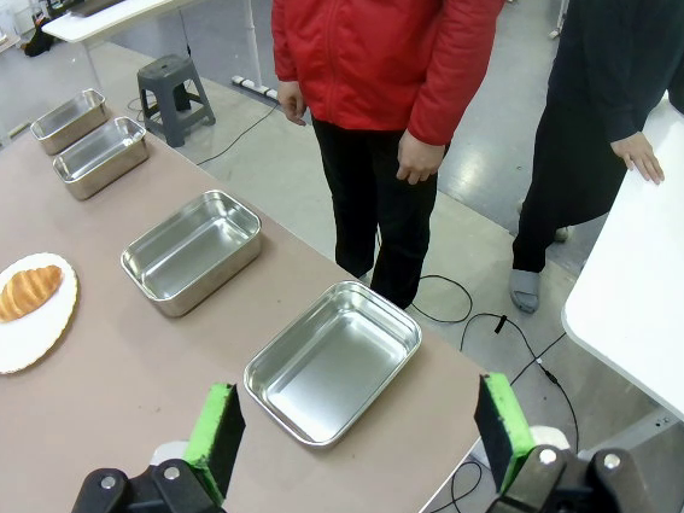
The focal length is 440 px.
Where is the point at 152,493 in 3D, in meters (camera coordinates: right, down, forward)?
(-0.044, 0.055, 0.085)

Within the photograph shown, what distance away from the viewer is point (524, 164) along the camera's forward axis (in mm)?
2115

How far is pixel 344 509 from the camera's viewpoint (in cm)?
40.2

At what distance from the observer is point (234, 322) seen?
550mm

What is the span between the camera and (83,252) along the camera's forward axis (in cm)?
63.4

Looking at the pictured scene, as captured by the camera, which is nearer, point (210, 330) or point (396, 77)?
point (210, 330)

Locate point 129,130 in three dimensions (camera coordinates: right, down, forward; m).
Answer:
(-0.428, -0.257, 0.789)

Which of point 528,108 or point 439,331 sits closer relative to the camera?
point 439,331

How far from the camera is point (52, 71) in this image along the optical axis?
10.116 ft

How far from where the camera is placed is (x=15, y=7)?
10.849 feet

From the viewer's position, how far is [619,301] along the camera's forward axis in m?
0.556

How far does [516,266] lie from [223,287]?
1.239 m

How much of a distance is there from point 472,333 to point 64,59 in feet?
13.474

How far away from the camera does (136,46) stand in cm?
325.6

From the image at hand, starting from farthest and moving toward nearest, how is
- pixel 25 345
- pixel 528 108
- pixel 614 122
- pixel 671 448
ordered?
1. pixel 528 108
2. pixel 671 448
3. pixel 614 122
4. pixel 25 345

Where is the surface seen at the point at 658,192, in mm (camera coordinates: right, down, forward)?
(637, -134, 714)

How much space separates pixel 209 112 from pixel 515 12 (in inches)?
127.25

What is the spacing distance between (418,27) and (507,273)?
1236mm

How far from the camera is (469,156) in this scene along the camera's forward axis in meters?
2.159

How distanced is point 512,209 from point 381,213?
103.8 centimetres

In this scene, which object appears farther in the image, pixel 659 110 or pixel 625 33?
pixel 659 110

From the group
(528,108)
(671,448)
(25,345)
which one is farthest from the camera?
(528,108)

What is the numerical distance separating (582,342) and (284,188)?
5.491 ft
